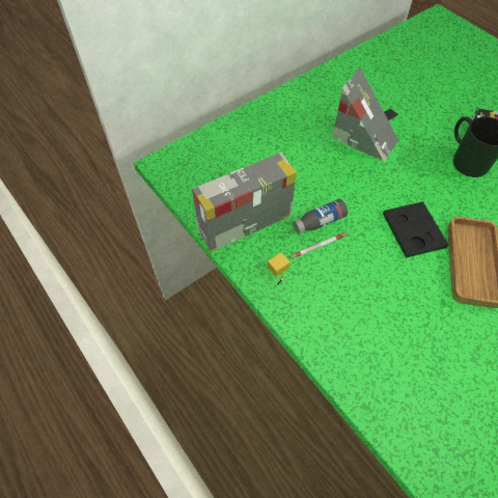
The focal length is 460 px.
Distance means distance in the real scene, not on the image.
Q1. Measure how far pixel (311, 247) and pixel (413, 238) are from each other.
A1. 223mm

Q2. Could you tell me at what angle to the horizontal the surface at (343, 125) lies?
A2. 90 deg

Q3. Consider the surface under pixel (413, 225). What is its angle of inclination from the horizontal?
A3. 1 deg

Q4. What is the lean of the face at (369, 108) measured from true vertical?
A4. 43 deg

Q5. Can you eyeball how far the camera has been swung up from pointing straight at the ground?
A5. 32 deg

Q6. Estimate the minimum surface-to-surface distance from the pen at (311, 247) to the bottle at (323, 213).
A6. 30mm

